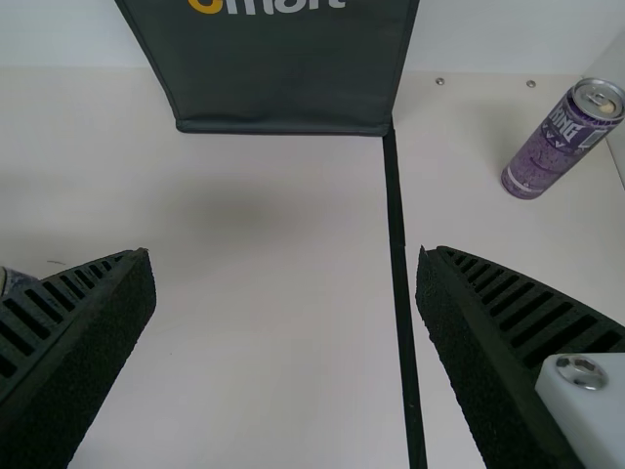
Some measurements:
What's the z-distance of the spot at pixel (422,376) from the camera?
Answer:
41 cm
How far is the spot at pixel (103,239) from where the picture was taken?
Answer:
47 cm
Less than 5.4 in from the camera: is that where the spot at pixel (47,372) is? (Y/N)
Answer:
Y
